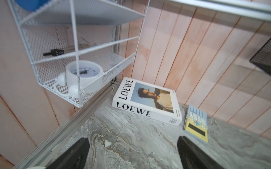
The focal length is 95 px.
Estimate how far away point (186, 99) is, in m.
0.483
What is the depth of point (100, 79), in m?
0.230
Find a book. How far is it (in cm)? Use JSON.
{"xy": [146, 102], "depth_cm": 36.7}
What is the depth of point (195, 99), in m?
0.468
